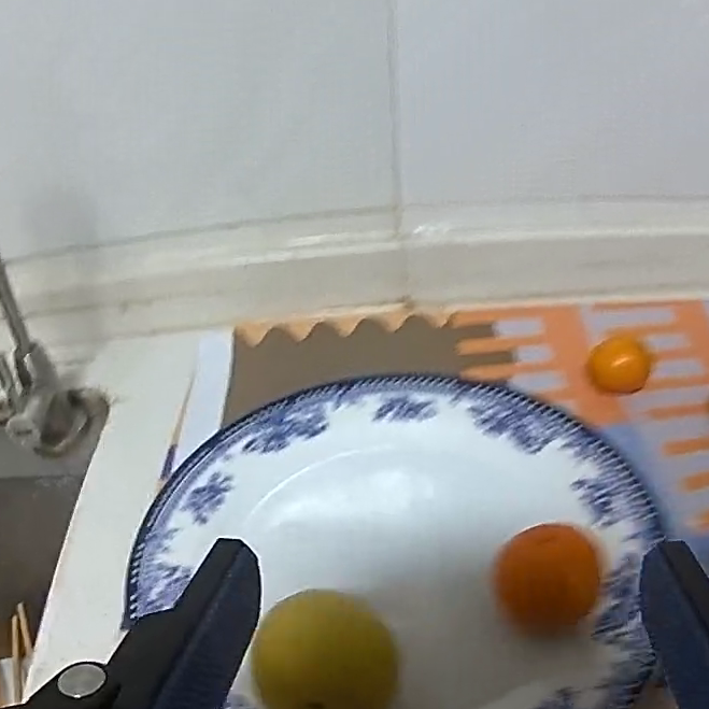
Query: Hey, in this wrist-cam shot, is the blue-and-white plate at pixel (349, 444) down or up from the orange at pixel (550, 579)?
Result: up
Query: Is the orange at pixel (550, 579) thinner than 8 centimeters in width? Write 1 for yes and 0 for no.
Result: 1
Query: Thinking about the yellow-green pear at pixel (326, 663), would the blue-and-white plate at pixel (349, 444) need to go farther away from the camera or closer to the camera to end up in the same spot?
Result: closer
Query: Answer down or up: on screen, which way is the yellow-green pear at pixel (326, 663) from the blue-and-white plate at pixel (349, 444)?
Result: down
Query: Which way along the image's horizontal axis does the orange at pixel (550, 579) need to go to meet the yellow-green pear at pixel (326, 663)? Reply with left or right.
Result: left
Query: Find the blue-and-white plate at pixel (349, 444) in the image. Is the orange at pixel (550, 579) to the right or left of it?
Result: right
